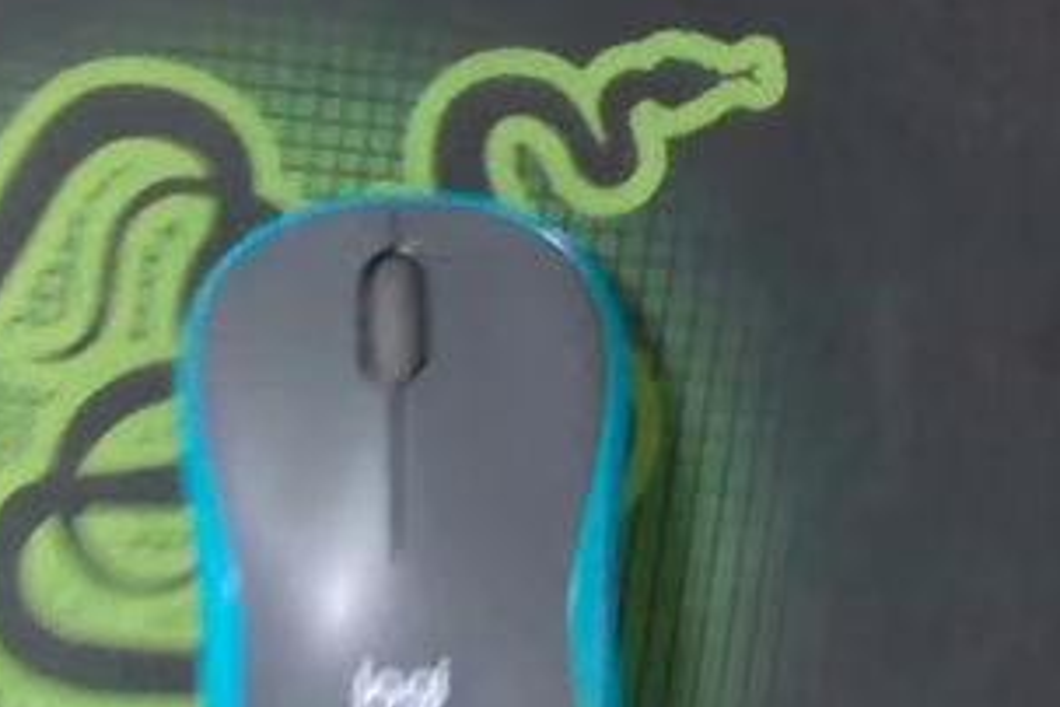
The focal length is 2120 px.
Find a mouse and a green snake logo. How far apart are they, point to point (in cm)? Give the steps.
Mouse: pixel (404, 372), depth ≈ 27.3 cm
Green snake logo: pixel (131, 166), depth ≈ 30.6 cm
Difference in the image plane ≈ 4.9 cm
Depth difference = 30.6 − 27.3 = 3.3 cm
Straight-line distance = √(difference in the image plane² + depth difference²) = √(4.9² + 3.3²) = 5.9 cm
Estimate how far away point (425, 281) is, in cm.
27.7
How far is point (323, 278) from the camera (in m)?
0.279
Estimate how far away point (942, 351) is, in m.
0.295
